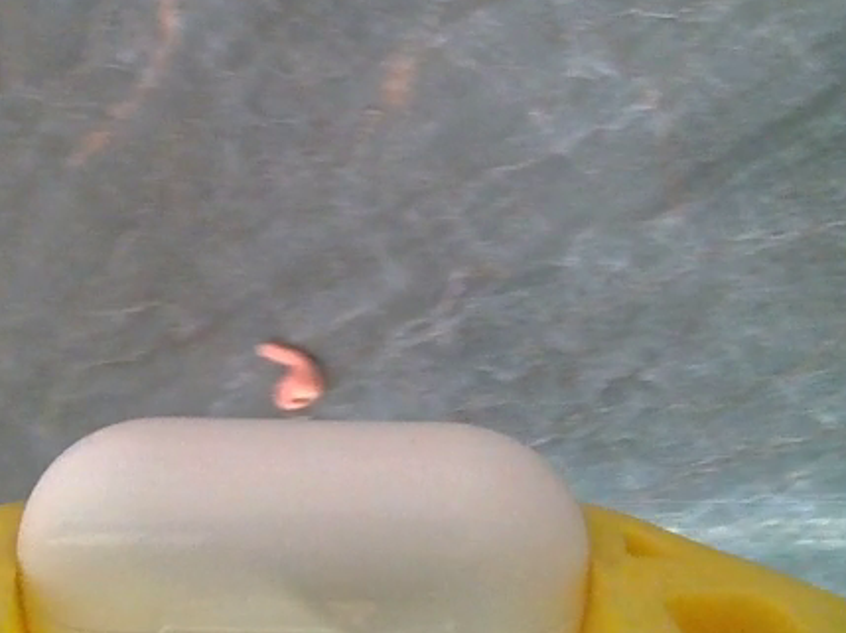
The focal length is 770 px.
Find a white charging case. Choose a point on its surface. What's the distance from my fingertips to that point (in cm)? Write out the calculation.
Where the fingertips would meet: pixel (318, 549), depth ≈ 9.3 cm
White charging case: pixel (235, 580), depth ≈ 7.1 cm
Forward = object depth - fingertip depth = 7.1 - 9.3 = -2.2 cm
Right of the fingertips ≈ -0.8 cm
Down from the fingertips ≈ -0.5 cm
Distance = √(forward² + right² + down²) = √((-2.2)² + (-0.8)² + (-0.5)²) = 2.4 cm
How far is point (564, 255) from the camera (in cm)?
25.3
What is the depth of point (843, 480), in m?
0.221
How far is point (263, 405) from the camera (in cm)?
34.5
